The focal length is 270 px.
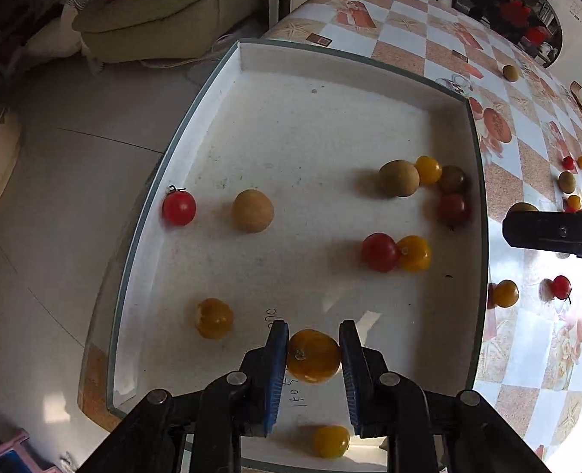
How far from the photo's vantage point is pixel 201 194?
0.17m

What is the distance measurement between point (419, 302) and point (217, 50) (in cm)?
130.9

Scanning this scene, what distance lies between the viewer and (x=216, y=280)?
0.16 metres

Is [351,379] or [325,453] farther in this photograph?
[325,453]

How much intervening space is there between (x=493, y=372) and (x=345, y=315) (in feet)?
0.44

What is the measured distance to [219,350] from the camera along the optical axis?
145 mm

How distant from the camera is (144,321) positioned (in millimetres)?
149

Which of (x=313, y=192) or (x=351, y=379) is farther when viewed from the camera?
(x=313, y=192)

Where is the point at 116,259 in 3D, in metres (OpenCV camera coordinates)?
(-0.130, 0.014, 0.166)

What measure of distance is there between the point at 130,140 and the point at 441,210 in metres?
1.12

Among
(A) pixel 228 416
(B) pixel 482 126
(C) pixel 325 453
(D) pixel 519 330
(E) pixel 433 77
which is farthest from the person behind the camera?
(E) pixel 433 77

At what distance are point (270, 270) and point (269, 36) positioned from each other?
0.849 feet

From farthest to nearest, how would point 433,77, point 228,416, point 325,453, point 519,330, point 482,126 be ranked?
1. point 433,77
2. point 482,126
3. point 519,330
4. point 325,453
5. point 228,416

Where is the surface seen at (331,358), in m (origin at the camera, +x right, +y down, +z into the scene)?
(0.017, 0.053, 0.106)

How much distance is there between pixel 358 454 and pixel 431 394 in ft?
0.32

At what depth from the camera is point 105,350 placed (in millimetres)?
145

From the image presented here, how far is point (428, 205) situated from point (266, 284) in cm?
12.7

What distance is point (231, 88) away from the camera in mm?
205

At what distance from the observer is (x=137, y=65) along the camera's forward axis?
1.06 m

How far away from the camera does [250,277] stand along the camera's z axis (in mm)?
157

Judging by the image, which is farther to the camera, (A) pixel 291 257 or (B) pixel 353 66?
(B) pixel 353 66

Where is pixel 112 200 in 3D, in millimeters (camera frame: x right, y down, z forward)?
(-662, -146, 816)

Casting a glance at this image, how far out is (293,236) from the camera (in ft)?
0.54
